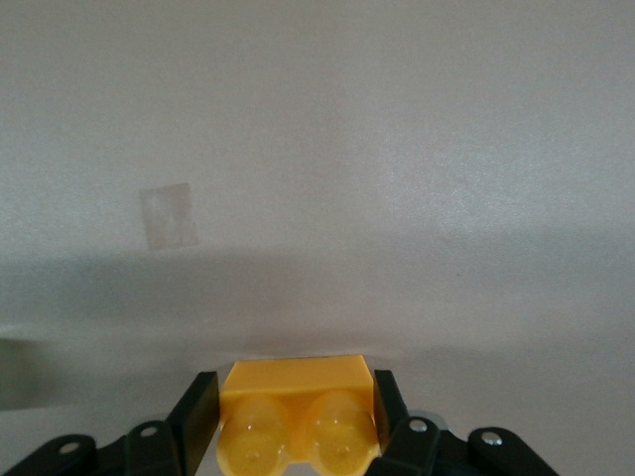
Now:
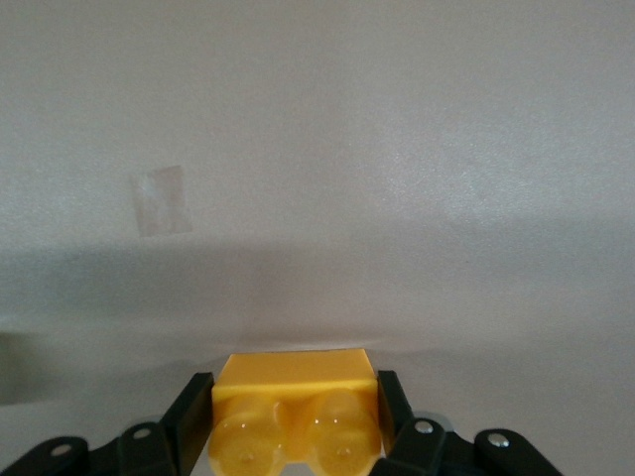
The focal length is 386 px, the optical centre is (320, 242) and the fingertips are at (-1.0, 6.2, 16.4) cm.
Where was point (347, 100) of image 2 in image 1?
[345, 123]
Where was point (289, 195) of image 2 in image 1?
[290, 211]
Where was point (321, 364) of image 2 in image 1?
[321, 369]
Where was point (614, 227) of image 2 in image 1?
[597, 242]
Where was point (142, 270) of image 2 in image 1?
[150, 281]
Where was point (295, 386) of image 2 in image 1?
[298, 390]
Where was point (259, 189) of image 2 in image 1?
[262, 206]
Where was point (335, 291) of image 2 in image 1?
[334, 301]
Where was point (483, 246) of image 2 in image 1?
[473, 260]
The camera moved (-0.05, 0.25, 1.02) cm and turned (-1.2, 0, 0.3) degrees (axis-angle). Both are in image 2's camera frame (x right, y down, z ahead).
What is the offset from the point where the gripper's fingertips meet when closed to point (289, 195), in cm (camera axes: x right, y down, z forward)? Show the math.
Match in image 1: (290, 211)
Lens distortion: small
Without the rotation = (290, 211) rotated by (1.2, 0, -0.3) degrees = (290, 203)
Parallax in y = 203 - 195 = 8 px, too small to triangulate
Depth by eye ~ 17.4 cm
Right of the camera = (x - centre x) * depth / focal length = (289 - 320) * 17.4 / 386 = -1.4 cm
Down from the camera = (y - centre y) * depth / focal length = (195 - 242) * 17.4 / 386 = -2.1 cm
From the fingertips = (right, down, depth) - fingertips = (-1.4, -2.1, 17.4) - (-1.0, 6.2, 16.4) = (-0.4, -8.3, 1.0) cm
If I closed now, would that point be between the fingertips? no
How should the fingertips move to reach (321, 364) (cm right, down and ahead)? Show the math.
Match in image 1: (321, 369)
Lens distortion: small
Without the rotation = (321, 369) rotated by (1.2, 0, -0.3) degrees = (322, 360)
Parallax in y = 360 - 364 = -4 px, too small to triangulate
Depth by eye ~ 15.9 cm
Right of the camera = (x - centre x) * depth / focal length = (321 - 320) * 15.9 / 386 = 0.0 cm
Down from the camera = (y - centre y) * depth / focal length = (364 - 242) * 15.9 / 386 = 5.0 cm
From the fingertips = (right, down, depth) - fingertips = (0.0, 5.0, 15.9) - (-1.0, 6.2, 16.4) = (1.0, -1.2, -0.5) cm
If I closed now, would that point be between the fingertips? maybe
